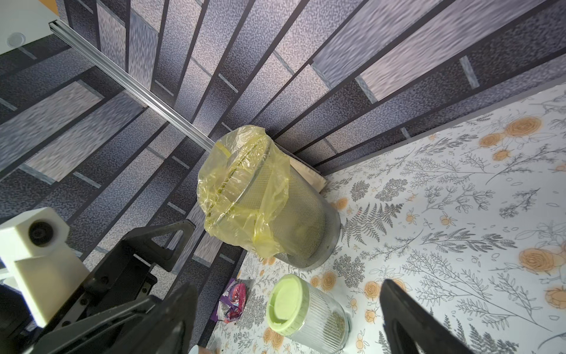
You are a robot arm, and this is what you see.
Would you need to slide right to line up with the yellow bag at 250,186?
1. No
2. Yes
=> 1.
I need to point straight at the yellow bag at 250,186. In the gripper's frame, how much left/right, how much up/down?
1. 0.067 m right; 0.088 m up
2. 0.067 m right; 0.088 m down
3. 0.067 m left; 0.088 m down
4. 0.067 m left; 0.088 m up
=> 3.
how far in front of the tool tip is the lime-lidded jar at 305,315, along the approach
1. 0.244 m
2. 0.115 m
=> 2.
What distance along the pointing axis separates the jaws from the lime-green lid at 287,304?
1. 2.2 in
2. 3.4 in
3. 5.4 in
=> 3.
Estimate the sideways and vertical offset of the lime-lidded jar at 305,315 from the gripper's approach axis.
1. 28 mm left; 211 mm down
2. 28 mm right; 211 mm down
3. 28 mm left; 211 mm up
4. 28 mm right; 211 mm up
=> 2.
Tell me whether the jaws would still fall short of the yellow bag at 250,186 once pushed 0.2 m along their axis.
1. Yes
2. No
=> 1.
